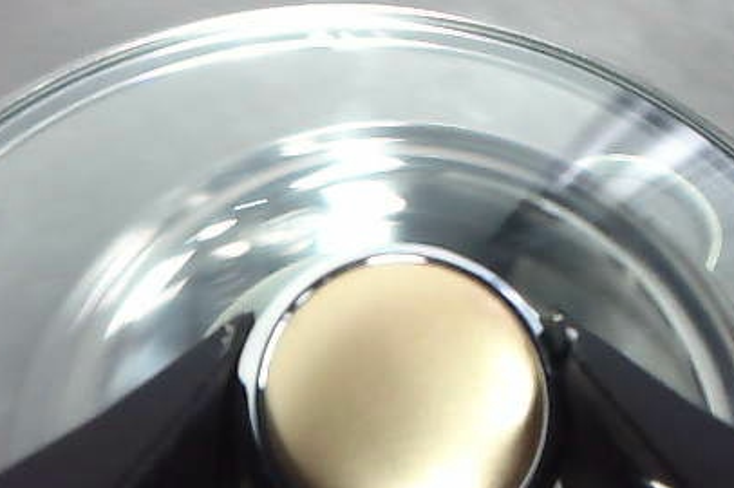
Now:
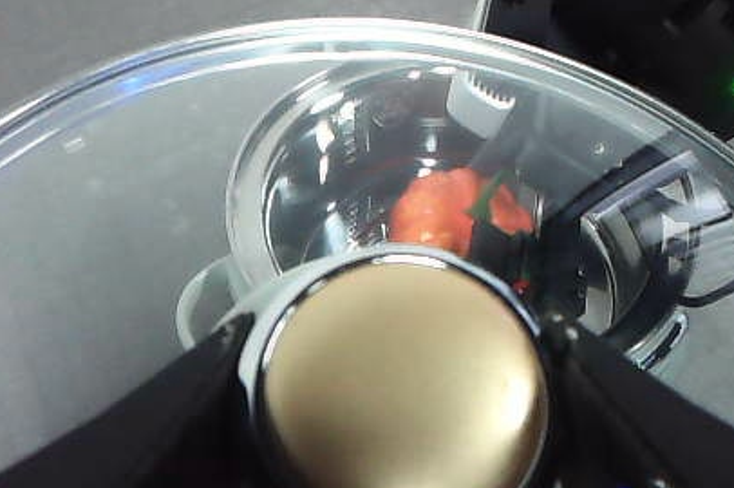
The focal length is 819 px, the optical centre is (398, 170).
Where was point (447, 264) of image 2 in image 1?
moved
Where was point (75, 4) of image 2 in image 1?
out of view
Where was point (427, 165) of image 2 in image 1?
out of view
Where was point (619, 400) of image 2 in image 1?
on the gripper
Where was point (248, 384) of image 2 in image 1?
moved
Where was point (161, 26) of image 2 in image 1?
out of view
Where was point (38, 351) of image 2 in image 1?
out of view
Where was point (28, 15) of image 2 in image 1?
out of view
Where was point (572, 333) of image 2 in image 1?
on the gripper
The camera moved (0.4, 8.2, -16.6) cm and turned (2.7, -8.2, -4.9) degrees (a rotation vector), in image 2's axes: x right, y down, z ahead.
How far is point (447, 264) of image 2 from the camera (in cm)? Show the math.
In image 1: it moved, so can't triangulate
Estimated depth ≈ 11.6 cm
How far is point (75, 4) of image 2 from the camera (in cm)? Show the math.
In image 1: out of view, so can't triangulate
Estimated depth ≈ 76.8 cm
